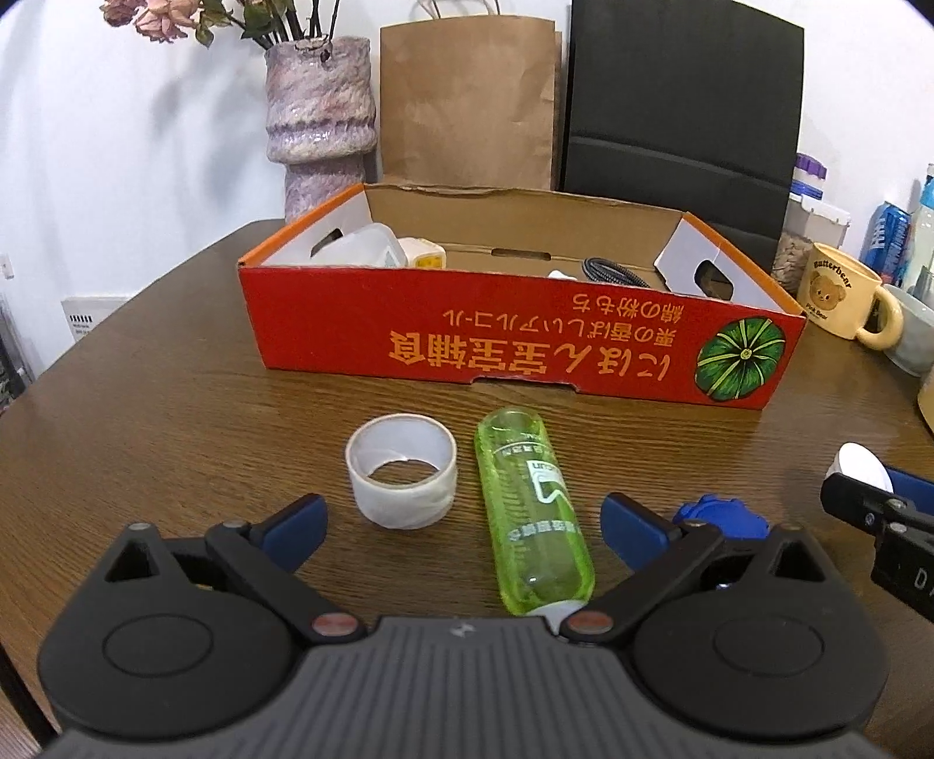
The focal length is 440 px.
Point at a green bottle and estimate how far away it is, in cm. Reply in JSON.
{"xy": [540, 549], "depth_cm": 13.2}
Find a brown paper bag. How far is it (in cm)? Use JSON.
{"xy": [468, 85], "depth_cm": 39.1}
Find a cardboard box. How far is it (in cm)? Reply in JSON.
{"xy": [488, 314], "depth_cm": 21.5}
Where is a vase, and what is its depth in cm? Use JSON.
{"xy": [322, 106], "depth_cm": 37.4}
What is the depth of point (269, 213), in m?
0.582
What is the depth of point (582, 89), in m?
0.338
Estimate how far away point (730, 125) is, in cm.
32.0
